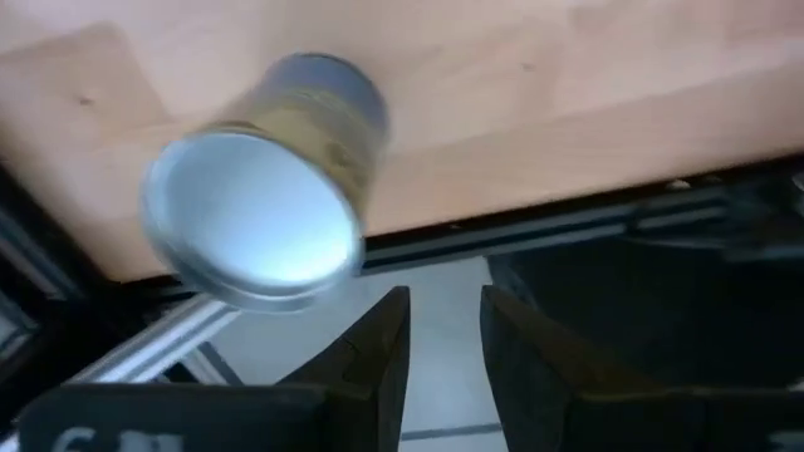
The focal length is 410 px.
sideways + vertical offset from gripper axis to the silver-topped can Left 6.0 cm / up 2.3 cm.
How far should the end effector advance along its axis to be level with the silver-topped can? 3.5 cm.
